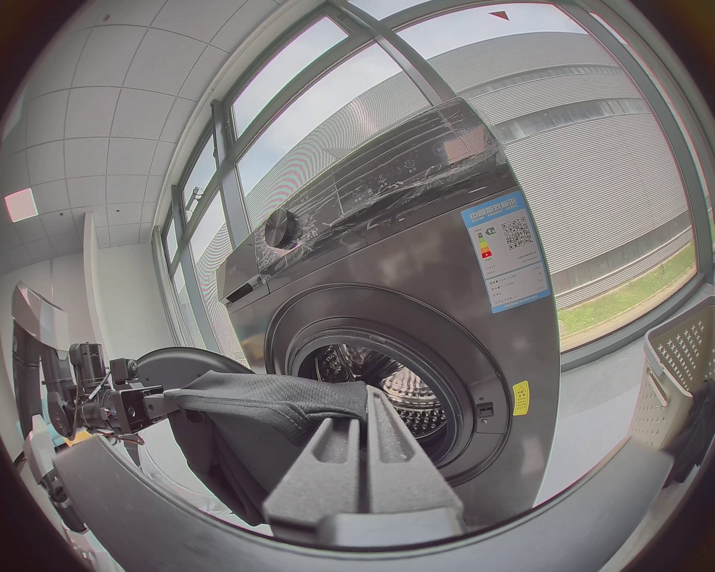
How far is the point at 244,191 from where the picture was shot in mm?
1348

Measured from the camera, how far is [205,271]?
1.889 metres

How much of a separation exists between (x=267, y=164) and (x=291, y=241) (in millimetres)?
1365

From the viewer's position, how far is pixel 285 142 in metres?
1.096

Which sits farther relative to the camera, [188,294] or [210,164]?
[188,294]

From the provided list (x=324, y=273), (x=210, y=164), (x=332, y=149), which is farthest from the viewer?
(x=210, y=164)

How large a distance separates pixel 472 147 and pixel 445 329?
0.195 m

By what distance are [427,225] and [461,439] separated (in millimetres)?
305

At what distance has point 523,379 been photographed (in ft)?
0.552

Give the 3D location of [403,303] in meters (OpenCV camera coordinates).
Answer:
(0.053, 0.020, 0.223)

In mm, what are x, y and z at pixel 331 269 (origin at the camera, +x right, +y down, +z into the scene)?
(-36, -21, 253)

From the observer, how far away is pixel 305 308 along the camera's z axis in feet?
0.976

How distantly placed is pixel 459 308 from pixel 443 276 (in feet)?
0.127

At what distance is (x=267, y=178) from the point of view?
47.95 inches

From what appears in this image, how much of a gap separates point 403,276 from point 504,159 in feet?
0.537

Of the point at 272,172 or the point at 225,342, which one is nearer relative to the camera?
the point at 272,172

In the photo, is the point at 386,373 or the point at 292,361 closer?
the point at 292,361

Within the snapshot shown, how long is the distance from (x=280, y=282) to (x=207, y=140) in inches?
100.95

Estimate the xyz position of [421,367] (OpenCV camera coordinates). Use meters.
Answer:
(0.080, 0.104, 0.229)

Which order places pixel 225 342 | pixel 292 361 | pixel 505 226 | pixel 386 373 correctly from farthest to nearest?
1. pixel 225 342
2. pixel 386 373
3. pixel 292 361
4. pixel 505 226

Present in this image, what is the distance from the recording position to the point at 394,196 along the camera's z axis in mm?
192

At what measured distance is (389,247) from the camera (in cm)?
21.3

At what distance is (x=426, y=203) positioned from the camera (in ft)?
0.604
